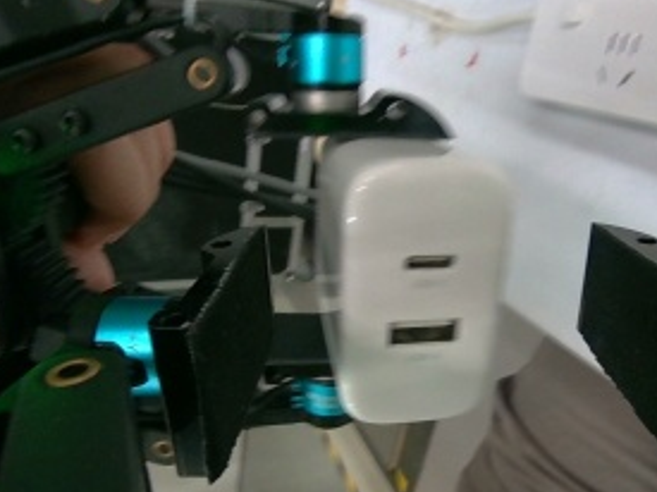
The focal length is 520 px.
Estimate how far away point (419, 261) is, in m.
0.088
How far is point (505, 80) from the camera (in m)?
0.337
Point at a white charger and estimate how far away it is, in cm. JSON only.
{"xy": [414, 199], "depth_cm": 8.4}
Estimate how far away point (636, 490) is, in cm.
42.6
